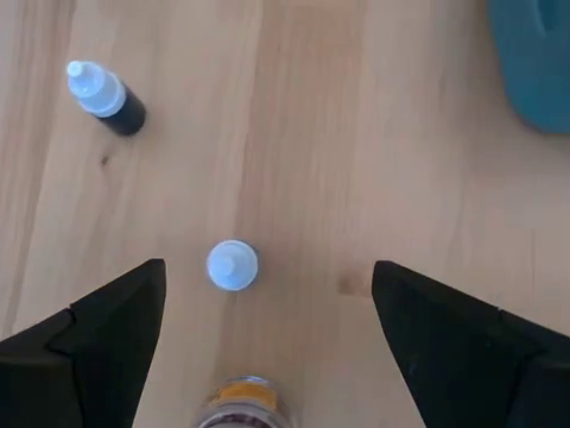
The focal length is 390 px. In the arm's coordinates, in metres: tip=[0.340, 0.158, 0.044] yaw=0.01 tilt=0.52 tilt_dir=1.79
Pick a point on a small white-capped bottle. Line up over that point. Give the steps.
Small white-capped bottle: at (232, 264)
Spot straight below the gripper: (277, 275)
Error right in the picture ≈ -0.014 m
Error up in the picture ≈ 0.004 m
Picture right, in the arm's axes = (cos(yaw), sin(yaw)) = (cos(0.01), sin(0.01)) = (1.000, 0.010)
Picture up, in the arm's axes = (-sin(yaw), cos(yaw)) = (-0.010, 1.000)
Move = error right · picture right + error up · picture up = -0.014 · (1.000, 0.010) + 0.004 · (-0.010, 1.000) = (-0.014, 0.004) m
Goal = tip + move = (0.340, 0.158) + (-0.014, 0.004) = (0.326, 0.162) m
Distance to move = √((-0.014)² + 0.004²) = 0.015 m
Already lined up (within 0.02 m)? 0.015 < 0.02, so yes
